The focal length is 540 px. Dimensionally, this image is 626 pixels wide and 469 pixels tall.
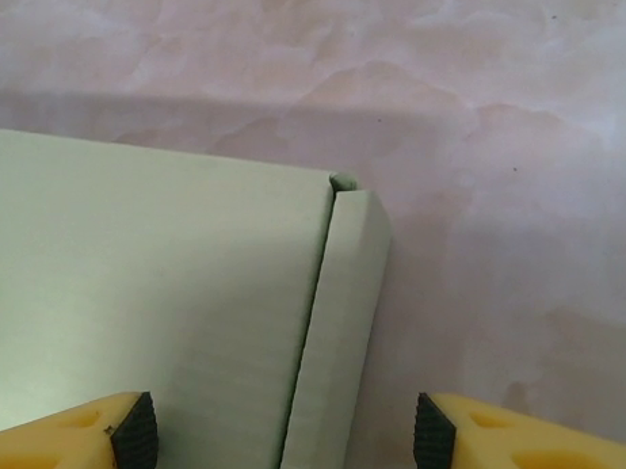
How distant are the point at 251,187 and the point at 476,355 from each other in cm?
6.3

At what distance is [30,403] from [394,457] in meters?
0.078

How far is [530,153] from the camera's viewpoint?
4.91 inches

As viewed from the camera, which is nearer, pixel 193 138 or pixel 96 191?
pixel 96 191

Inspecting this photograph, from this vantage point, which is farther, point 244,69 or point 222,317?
point 244,69

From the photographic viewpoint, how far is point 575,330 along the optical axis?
0.116 m

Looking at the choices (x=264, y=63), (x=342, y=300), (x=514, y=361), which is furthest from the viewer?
(x=264, y=63)

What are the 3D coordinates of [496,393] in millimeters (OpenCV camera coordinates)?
(39, 34, 117)

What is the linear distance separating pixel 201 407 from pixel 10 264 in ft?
0.171

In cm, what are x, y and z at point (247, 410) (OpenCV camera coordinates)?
(-1.1, 3.0, 9.1)

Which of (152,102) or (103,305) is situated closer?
(103,305)

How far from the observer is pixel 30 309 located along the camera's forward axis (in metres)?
0.105

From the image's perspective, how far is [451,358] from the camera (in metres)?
0.121

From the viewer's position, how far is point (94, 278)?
0.103m

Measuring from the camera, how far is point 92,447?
0.227 ft

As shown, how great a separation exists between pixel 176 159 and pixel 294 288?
3.5 cm

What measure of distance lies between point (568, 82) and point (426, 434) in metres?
0.087

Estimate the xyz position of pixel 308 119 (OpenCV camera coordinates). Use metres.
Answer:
(-0.001, -0.030, 0.141)

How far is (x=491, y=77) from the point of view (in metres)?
0.130

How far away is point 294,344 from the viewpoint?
9.1cm

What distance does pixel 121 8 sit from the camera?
0.545ft

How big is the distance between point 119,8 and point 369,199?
0.395 feet

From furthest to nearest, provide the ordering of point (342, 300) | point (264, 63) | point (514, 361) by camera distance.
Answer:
point (264, 63) > point (514, 361) > point (342, 300)
